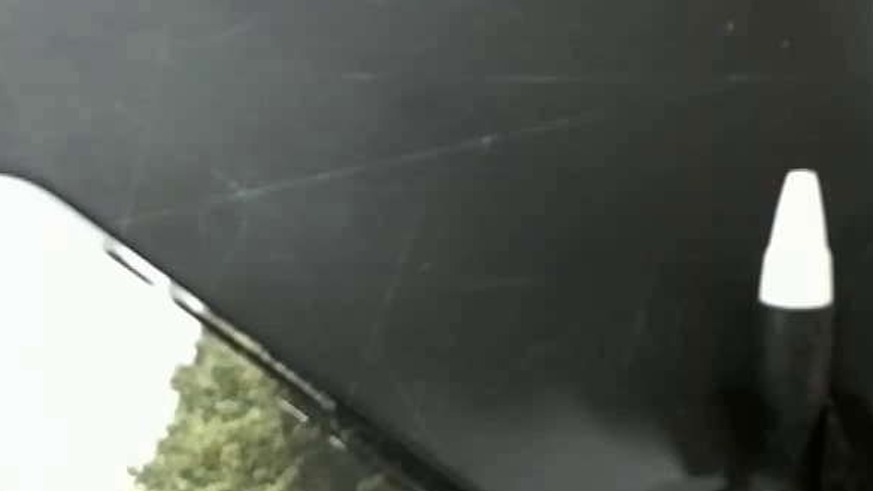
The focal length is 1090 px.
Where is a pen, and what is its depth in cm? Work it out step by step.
Position in the image: (794, 276)
Edge pixels: (760, 322), (833, 326)
Apparent size = √((833 - 760)² + (326 - 322)²) = 73 px
Actual size ≈ 1.1 cm
Distance from the camera = focal length × actual size / apparent size = 1090 × 1.1 / 73 = 16.4 cm
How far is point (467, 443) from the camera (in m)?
0.172
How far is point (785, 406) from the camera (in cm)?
16.5
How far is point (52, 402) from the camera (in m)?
0.160
